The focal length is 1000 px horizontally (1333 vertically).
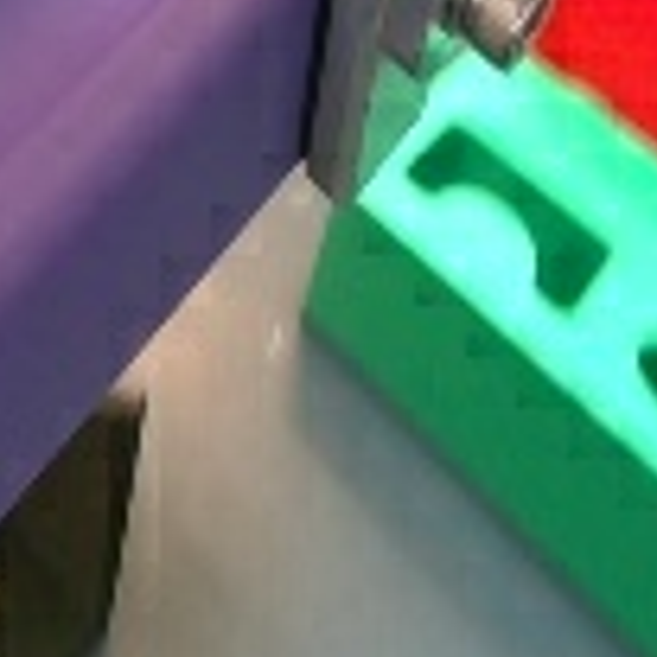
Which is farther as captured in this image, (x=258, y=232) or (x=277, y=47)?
(x=258, y=232)

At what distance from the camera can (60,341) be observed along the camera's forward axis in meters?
0.11

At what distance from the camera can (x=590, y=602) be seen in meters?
0.33

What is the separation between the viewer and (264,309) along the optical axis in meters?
0.36

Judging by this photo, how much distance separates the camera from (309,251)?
377 mm

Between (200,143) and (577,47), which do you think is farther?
(577,47)

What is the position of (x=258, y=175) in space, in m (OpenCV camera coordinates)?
(-0.010, -0.016, 0.136)

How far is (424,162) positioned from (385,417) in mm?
67

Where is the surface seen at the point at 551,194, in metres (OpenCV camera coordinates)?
(0.073, -0.035, 0.350)

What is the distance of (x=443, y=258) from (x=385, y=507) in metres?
0.06

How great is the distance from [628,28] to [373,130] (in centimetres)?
25.8

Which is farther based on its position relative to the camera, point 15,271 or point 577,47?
point 577,47

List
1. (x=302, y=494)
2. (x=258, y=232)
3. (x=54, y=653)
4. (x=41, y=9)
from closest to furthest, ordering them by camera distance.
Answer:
(x=41, y=9)
(x=54, y=653)
(x=302, y=494)
(x=258, y=232)

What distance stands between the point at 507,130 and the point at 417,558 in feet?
0.39

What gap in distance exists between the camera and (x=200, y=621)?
0.29 metres

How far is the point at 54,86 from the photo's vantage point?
117 mm

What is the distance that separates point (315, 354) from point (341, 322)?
12 millimetres

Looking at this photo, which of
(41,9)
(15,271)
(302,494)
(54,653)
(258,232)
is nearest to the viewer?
(15,271)

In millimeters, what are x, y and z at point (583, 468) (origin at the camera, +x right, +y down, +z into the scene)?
(72, 29, 311)

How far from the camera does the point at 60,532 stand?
26.1 cm

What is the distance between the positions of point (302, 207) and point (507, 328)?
0.10 m

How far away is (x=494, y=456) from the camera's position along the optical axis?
1.081 ft

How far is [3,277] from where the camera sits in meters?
0.10
